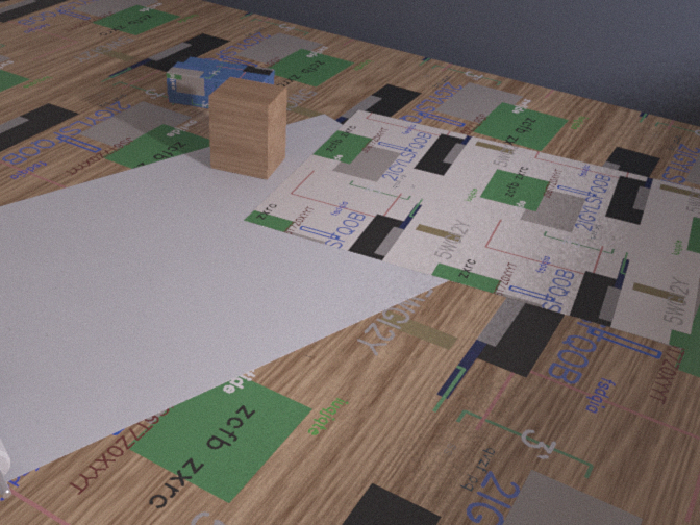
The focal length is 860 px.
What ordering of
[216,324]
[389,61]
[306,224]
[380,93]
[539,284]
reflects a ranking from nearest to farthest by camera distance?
[216,324]
[539,284]
[306,224]
[380,93]
[389,61]

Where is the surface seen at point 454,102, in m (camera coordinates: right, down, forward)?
(0.095, -0.146, 0.788)

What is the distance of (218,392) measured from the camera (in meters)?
0.458

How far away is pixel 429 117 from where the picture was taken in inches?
29.89

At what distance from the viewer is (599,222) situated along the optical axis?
2.060ft

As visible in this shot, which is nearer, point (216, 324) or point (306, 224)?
point (216, 324)

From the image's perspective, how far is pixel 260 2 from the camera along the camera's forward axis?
97.7cm

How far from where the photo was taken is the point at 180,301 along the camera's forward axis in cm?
51.9

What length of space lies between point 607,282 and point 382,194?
0.174 metres

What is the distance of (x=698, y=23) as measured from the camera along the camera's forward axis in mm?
762

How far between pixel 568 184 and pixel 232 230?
0.869 ft

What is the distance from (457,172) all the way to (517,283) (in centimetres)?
14.8

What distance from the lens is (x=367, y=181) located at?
65.6 cm

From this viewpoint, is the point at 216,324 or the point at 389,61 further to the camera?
the point at 389,61

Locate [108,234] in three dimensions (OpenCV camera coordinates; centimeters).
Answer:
(-16.2, -1.9, 57.4)

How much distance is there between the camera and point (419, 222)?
0.612 meters

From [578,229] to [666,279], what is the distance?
7.2 centimetres

